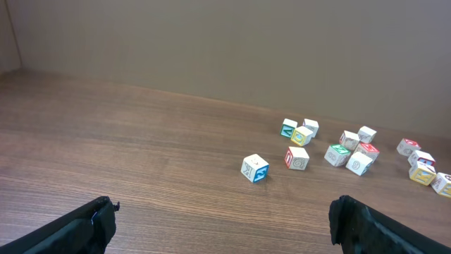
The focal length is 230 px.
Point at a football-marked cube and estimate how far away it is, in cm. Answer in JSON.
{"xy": [254, 168], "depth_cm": 35.6}
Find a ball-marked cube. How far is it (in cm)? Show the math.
Position in the image: (407, 145)
Edge pixels: (405, 155), (412, 140)
Span in pixels = √((412 − 405)² + (155 − 140)²) = 17 px
Real span ≈ 3.8 cm
Depth = focal length × real span ÷ span in pixels = 230 × 3.8 ÷ 17 = 51.4 cm
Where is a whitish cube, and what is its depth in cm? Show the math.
Position in the image: (359, 162)
Edge pixels: (353, 171), (364, 155)
Span in pixels = √((364 − 353)² + (171 − 155)²) = 19 px
Real span ≈ 3.7 cm
Depth = focal length × real span ÷ span in pixels = 230 × 3.7 ÷ 19 = 44.8 cm
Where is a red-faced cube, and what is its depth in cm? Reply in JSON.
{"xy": [365, 148], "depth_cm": 46.6}
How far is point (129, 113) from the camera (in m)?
0.486
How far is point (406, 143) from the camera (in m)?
0.523
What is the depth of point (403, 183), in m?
0.433
